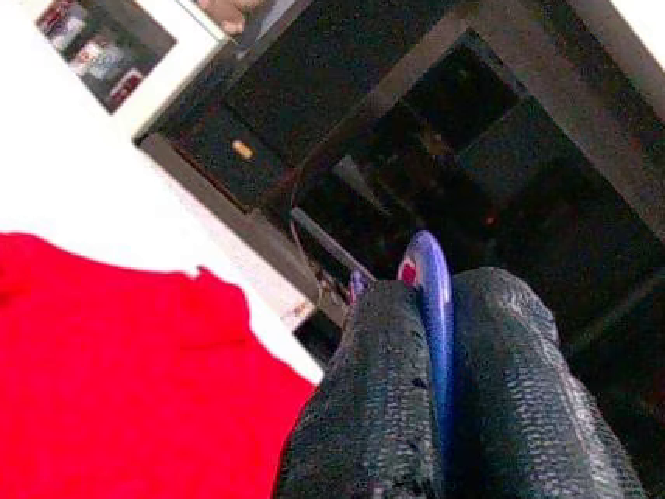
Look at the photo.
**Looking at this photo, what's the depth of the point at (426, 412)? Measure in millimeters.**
63

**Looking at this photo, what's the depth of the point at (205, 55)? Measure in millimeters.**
1344

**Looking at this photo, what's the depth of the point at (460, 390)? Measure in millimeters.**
70

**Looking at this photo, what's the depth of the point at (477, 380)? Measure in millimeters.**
67

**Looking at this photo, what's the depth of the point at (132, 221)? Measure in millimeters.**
642

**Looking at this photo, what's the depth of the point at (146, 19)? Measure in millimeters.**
1340

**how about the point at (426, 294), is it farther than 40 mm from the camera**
Yes

